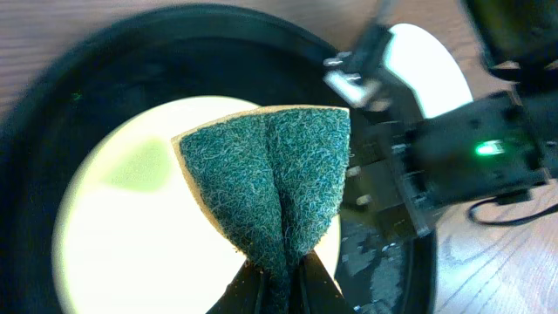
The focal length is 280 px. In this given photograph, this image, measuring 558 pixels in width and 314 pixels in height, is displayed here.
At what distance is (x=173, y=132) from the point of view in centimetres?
21.7

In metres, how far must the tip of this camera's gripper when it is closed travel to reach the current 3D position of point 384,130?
0.10

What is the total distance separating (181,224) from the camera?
0.662 feet

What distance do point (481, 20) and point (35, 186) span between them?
259 mm

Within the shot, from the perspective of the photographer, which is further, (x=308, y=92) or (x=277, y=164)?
(x=308, y=92)

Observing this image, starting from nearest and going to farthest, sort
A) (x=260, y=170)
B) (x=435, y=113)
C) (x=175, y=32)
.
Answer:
1. (x=260, y=170)
2. (x=175, y=32)
3. (x=435, y=113)

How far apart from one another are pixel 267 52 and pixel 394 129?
163 millimetres

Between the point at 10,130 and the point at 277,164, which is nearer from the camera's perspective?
the point at 277,164

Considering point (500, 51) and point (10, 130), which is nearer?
point (500, 51)

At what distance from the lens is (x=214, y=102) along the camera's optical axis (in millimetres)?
241

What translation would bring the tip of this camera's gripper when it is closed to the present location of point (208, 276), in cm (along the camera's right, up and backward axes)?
(-5.1, -5.1, -10.5)

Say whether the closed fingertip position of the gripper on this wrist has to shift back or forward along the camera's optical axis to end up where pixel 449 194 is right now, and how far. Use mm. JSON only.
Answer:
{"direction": "forward", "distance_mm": 68}

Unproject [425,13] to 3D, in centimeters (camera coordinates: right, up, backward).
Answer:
(24.6, 24.7, -48.0)

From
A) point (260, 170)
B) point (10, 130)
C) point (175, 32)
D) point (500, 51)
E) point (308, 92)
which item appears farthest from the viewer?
point (308, 92)

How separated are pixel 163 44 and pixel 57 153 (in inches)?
4.38

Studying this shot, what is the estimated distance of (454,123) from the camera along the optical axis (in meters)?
0.16

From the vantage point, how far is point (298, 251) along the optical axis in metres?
0.08

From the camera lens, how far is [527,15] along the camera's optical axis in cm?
12.4

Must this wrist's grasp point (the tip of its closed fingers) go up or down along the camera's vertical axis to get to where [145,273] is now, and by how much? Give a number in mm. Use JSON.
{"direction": "down", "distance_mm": 41}

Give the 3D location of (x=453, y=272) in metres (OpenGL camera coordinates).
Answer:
(0.201, -0.134, -0.328)

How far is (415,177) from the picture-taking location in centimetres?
17.0

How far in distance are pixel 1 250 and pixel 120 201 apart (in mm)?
60

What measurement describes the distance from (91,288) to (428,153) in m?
0.21

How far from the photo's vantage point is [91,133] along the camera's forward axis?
188mm

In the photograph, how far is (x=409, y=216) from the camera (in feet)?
0.52

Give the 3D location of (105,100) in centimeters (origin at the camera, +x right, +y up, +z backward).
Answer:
(-12.3, 4.0, -19.7)
